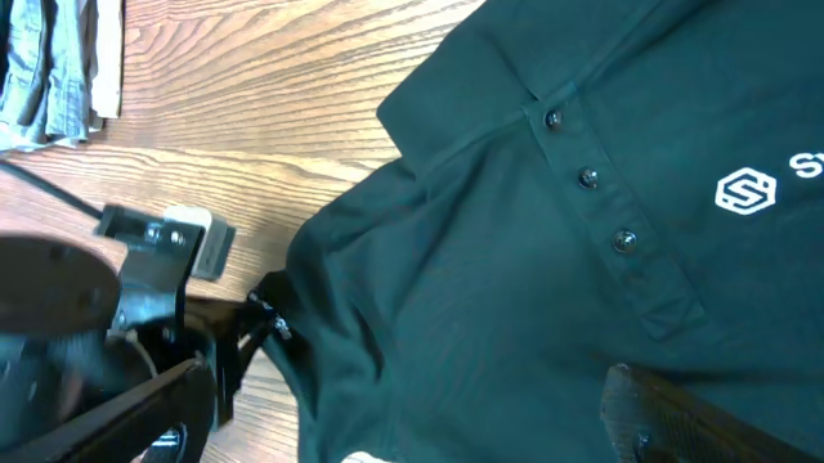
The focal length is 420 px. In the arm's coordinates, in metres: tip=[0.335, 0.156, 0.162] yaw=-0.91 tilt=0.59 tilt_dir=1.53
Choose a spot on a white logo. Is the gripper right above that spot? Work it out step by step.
White logo: pixel (747, 193)
Where the gripper would land: (537, 277)
Offset right in the picture ≈ 0.093 m
Offset up in the picture ≈ 0.047 m
Picture right, in the arm's axes = (cos(yaw), sin(yaw)) = (cos(-0.91), sin(-0.91)) = (0.614, -0.790)
Picture up, in the arm's axes = (-sin(yaw), cos(yaw)) = (0.790, 0.614)
Move = offset right · picture right + offset up · picture up = 0.093 · (0.614, -0.790) + 0.047 · (0.790, 0.614) = (0.094, -0.045) m
New position = tip + move = (0.335, 0.156) + (0.094, -0.045) = (0.429, 0.111) m
Distance to move = √(0.094² + (-0.045)²) = 0.104 m
Lined up (within 0.02 m)? 0.104 ≥ 0.02, so no
